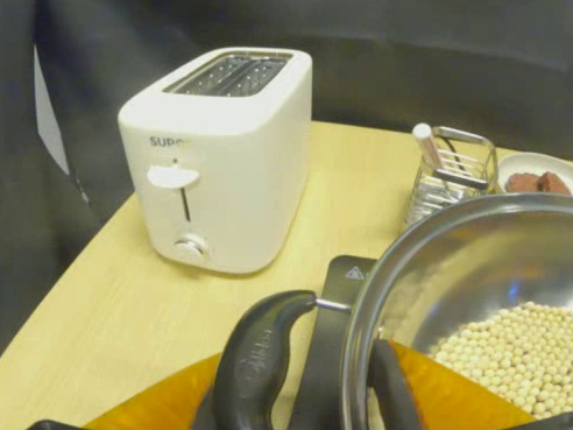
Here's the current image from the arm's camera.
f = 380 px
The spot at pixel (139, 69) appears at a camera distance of 59.9 cm.
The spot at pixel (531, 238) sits 20.6 cm from the camera.
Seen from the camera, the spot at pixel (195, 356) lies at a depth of 30.6 cm.
